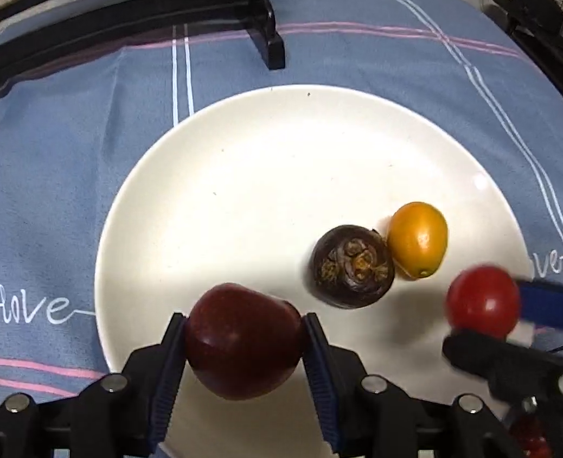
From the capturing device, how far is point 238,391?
0.100 metres

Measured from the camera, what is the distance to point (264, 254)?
0.190 m

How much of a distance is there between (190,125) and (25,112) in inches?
7.82

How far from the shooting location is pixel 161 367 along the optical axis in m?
0.082

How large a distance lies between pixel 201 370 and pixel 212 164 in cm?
13.7

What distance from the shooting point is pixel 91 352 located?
149 mm

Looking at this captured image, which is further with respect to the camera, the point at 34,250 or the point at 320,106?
the point at 320,106

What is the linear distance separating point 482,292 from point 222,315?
11.7 cm

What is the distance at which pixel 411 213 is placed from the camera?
17.2 centimetres

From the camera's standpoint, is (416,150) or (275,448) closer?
(275,448)

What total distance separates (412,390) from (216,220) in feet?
0.495

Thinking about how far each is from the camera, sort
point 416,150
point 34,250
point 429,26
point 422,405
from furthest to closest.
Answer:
1. point 429,26
2. point 416,150
3. point 34,250
4. point 422,405

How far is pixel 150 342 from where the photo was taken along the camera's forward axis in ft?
0.490

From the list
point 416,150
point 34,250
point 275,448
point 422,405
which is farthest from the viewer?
point 416,150

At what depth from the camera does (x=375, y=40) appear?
1.024ft

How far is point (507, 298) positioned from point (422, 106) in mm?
204

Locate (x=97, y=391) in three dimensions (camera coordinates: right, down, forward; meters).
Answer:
(-0.044, 0.040, 0.066)

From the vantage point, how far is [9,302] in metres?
0.157

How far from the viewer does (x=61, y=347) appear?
0.146 metres

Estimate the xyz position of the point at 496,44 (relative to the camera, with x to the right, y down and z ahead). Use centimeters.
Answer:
(31.8, -26.1, 35.1)

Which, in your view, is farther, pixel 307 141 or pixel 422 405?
pixel 307 141

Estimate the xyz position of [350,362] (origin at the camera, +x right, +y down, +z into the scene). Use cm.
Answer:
(2.1, 3.8, 9.1)

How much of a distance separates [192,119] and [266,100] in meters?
0.053
